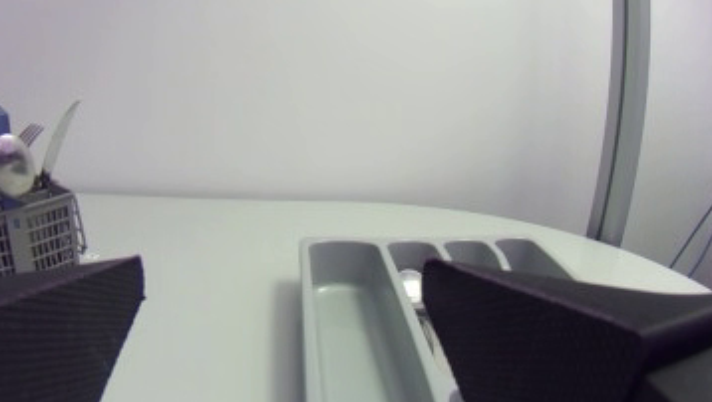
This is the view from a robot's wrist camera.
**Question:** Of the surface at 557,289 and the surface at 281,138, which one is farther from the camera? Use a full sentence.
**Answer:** Of the surface at 281,138 and the surface at 557,289, the more distant from the viewpoint is the surface at 281,138.

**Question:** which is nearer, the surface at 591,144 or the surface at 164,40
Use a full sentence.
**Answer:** In this photo, of the surface at 591,144 and the surface at 164,40, the one closer to the camera is the surface at 164,40.

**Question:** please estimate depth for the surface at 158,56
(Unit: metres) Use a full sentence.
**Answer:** From the lens, the surface at 158,56 is about 0.700 metres away.

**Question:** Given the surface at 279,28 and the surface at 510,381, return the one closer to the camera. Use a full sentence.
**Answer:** Between the surface at 510,381 and the surface at 279,28, the nearer to the camera turns out to be the surface at 510,381.

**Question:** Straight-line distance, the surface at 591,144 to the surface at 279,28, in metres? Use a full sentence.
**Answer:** Going straight from the surface at 591,144 to the surface at 279,28 covers 0.705 metres.

